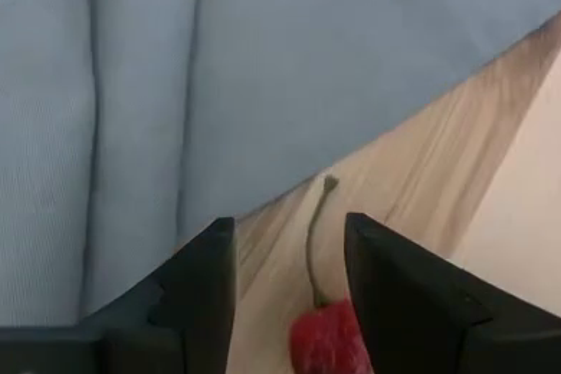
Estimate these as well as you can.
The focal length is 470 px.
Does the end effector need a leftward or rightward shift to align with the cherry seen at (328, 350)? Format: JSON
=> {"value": "right"}
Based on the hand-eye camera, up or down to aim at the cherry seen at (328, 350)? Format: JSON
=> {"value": "down"}
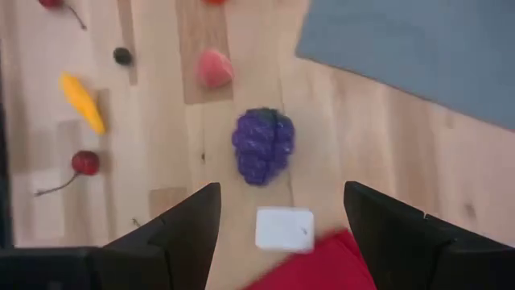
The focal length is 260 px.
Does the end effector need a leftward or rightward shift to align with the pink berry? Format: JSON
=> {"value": "left"}
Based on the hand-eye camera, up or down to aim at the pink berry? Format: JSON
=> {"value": "up"}
